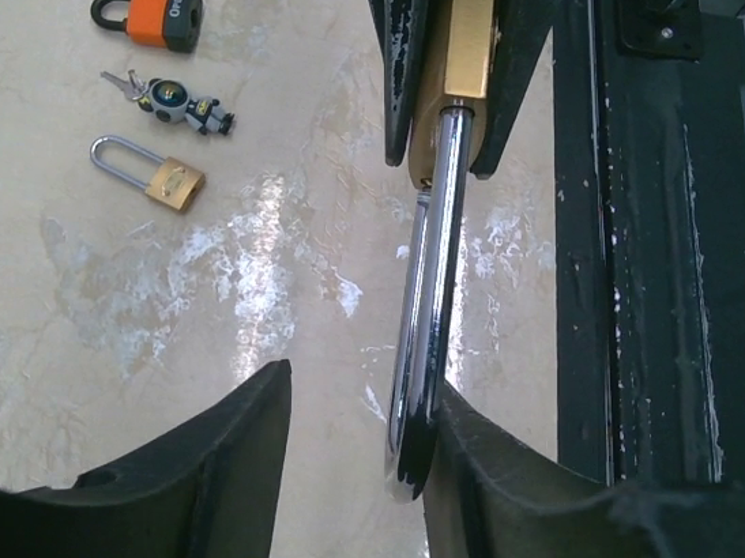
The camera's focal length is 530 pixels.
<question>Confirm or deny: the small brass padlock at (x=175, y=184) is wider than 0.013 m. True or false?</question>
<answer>true</answer>
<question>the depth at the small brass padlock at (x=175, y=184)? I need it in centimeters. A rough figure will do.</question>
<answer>Looks like 34 cm.</answer>
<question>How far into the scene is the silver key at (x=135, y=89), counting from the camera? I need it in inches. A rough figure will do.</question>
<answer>Around 14 in.</answer>
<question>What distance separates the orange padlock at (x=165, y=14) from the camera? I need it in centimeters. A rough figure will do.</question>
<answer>Close to 35 cm.</answer>
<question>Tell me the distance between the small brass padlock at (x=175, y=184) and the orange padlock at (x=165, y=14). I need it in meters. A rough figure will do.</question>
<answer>They're about 0.12 m apart.</answer>
